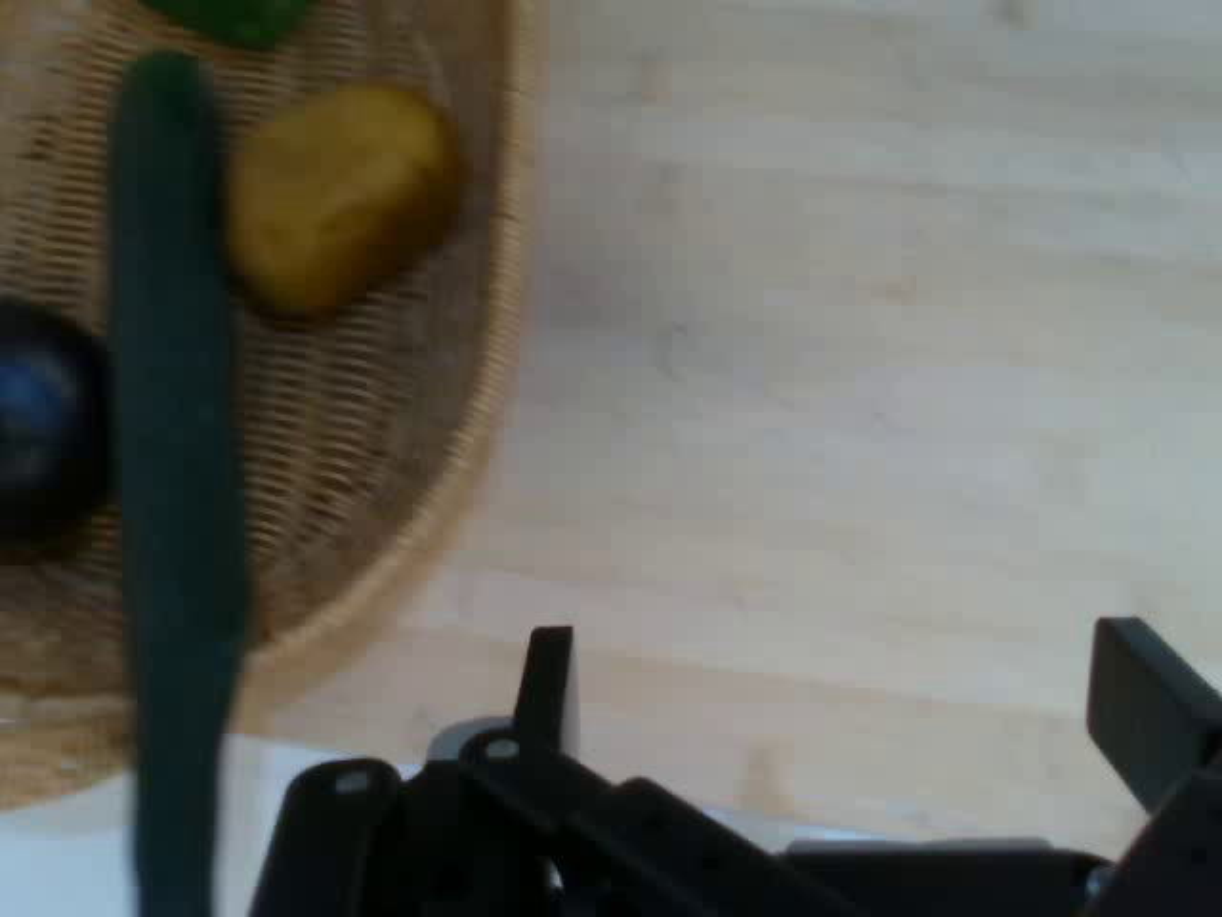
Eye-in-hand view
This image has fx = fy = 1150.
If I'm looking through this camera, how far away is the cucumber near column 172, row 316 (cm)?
Roughly 37.2 cm.
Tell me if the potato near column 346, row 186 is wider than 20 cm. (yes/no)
No
